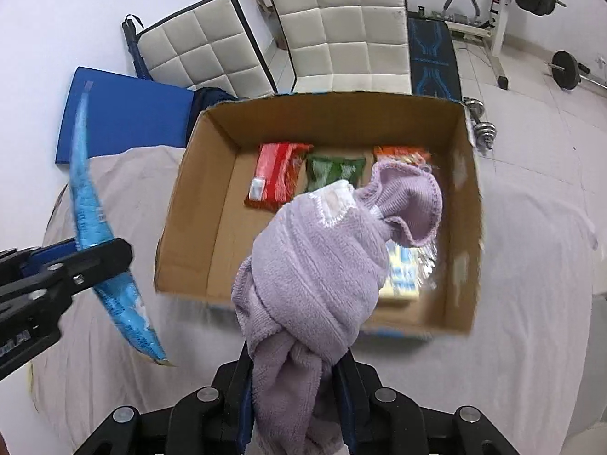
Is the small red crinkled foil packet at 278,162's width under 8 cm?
Yep.
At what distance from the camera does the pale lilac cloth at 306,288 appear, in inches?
3.5
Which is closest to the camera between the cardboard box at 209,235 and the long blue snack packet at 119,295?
long blue snack packet
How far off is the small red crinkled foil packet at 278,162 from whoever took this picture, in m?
0.358
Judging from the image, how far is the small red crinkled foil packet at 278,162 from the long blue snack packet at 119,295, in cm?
28.1
